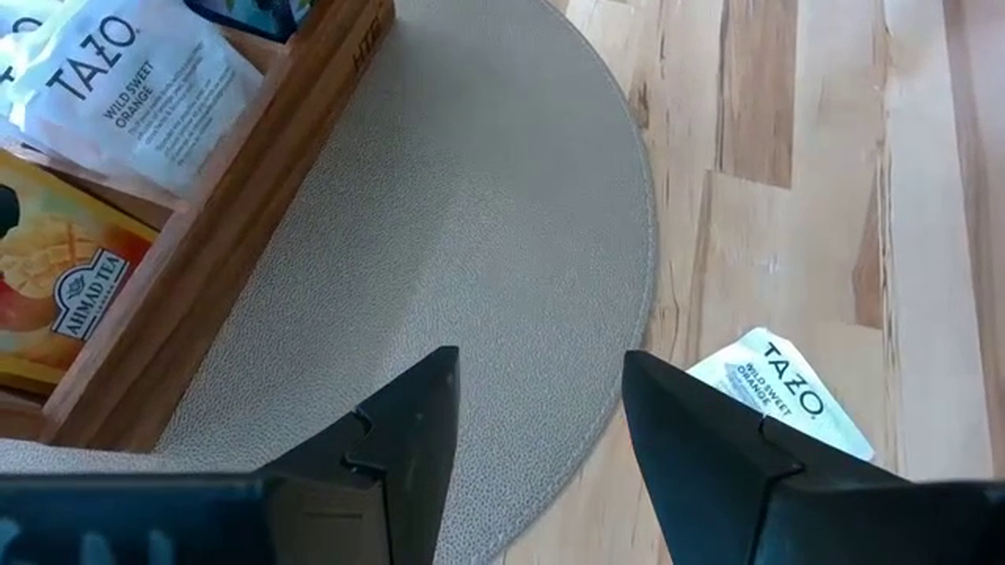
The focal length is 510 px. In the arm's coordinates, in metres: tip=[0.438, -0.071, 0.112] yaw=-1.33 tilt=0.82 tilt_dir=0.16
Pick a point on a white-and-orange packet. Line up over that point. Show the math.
White-and-orange packet: pixel (134, 87)
Where the gripper would land: (513, 450)
Error right in the image: about -0.138 m
Error up in the image: about 0.110 m
Image right, in the arm's axes = (cos(yaw), sin(yaw)) = (cos(-1.33), sin(-1.33)) = (0.238, -0.971)
Image up, in the arm's axes = (-sin(yaw), cos(yaw)) = (0.971, 0.238)
Move = error right * image right + error up * image up = -0.138 * (0.238, -0.971) + 0.110 * (0.971, 0.238) = (0.074, 0.160) m
Goal = tip + move = (0.438, -0.071) + (0.074, 0.160) = (0.512, 0.089) m
Distance to move = sqrt(0.074^2 + 0.160^2) = 0.176 m
Lined up before the move (within 0.02 m)? 0.176 >= 0.02, so no
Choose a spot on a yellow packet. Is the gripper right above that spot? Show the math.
Yellow packet: pixel (57, 291)
Where the gripper would land: (513, 450)
Error right in the image: about -0.158 m
Error up in the image: about 0.044 m
Image right, in the arm's axes = (cos(yaw), sin(yaw)) = (cos(-1.33), sin(-1.33)) = (0.238, -0.971)
Image up, in the arm's axes = (-sin(yaw), cos(yaw)) = (0.971, 0.238)
Move = error right * image right + error up * image up = -0.158 * (0.238, -0.971) + 0.044 * (0.971, 0.238) = (0.005, 0.164) m
Goal = tip + move = (0.438, -0.071) + (0.005, 0.164) = (0.443, 0.093) m
Distance to move = sqrt(0.005^2 + 0.164^2) = 0.164 m
Lined up (within 0.02 m)? 0.164 >= 0.02, so no
